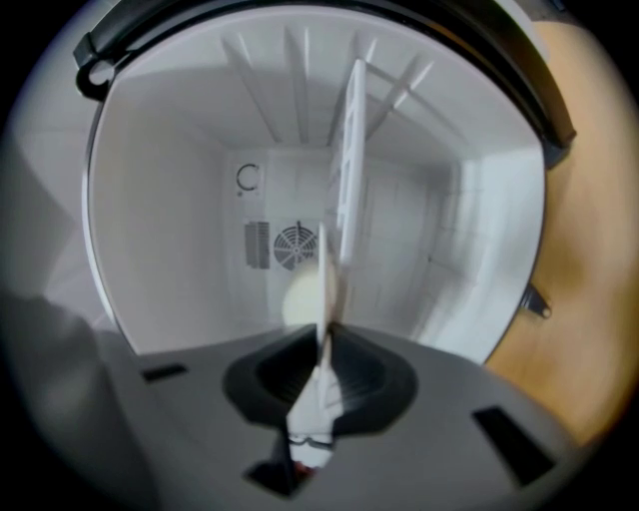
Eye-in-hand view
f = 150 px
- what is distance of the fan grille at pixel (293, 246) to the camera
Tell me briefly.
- About 25.5 cm.
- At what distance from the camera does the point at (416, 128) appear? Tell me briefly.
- 12.2 cm from the camera.
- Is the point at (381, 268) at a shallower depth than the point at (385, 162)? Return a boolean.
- False
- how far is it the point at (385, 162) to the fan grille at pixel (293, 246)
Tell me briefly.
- 21.5 cm
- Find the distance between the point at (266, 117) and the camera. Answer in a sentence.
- That's 12.7 cm.
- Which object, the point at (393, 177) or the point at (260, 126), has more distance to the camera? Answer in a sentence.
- The point at (393, 177) is further.
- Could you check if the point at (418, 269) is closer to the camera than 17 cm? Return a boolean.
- False
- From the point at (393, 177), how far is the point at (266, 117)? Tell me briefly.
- ~21.3 cm
